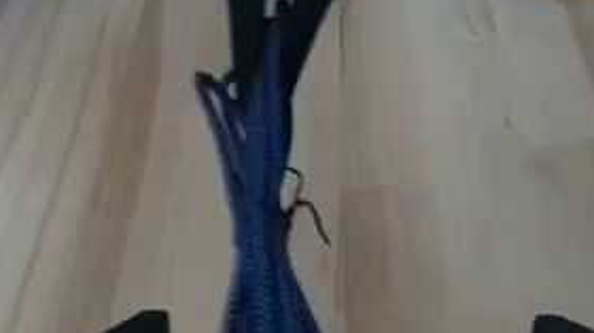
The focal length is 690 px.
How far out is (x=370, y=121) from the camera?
15.03 inches

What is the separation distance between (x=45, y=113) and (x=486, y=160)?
0.270m

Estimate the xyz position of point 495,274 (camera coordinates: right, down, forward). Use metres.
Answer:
(0.089, 0.049, 0.302)

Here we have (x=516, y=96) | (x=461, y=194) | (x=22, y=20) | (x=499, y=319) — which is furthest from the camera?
(x=22, y=20)

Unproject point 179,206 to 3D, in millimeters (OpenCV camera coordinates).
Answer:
(-62, 22, 362)

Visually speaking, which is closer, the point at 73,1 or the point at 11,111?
the point at 11,111

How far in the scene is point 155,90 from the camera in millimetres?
432

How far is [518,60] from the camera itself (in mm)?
395

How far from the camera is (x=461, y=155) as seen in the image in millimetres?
354

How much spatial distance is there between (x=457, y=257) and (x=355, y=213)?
0.182 ft

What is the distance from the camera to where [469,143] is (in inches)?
14.10

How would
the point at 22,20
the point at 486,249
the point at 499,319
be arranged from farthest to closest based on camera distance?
the point at 22,20 > the point at 486,249 > the point at 499,319

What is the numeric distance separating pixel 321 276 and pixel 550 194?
0.117 m

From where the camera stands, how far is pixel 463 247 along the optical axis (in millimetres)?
315

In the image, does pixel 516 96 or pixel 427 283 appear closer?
pixel 427 283

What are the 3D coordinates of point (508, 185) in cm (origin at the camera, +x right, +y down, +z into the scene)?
(10.3, 1.0, 33.5)

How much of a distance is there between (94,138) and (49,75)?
0.080m

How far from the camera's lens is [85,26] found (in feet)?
1.623

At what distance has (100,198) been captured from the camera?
0.376 m

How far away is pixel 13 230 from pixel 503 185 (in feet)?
0.847

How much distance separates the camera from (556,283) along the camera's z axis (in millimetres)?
295

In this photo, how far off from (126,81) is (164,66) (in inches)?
1.02

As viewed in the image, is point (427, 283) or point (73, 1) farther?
point (73, 1)
